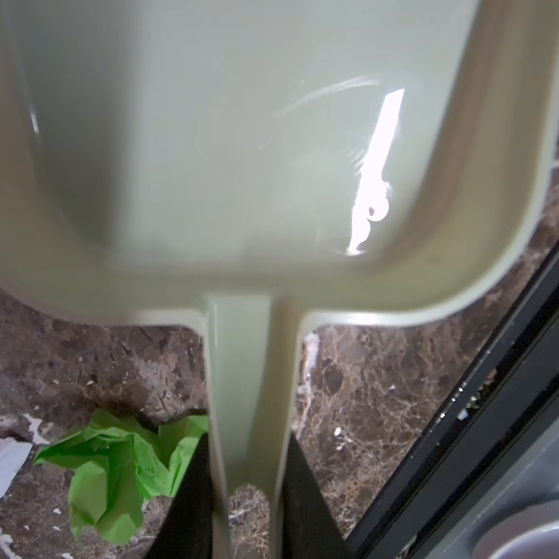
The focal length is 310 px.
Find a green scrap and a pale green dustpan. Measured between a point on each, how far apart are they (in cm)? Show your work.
Green scrap: pixel (127, 462), depth ≈ 12.8 cm
Pale green dustpan: pixel (118, 181), depth ≈ 8.6 cm
Gap in the image plane ≈ 9.8 cm
Depth gap = 12.8 - 8.6 = 4.2 cm
Straight-line distance = √(gap in the image plane² + depth gap²) = √(9.8² + 4.2²) = 10.7 cm
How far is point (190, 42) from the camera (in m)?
0.08
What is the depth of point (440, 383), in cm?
14.0
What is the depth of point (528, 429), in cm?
15.5
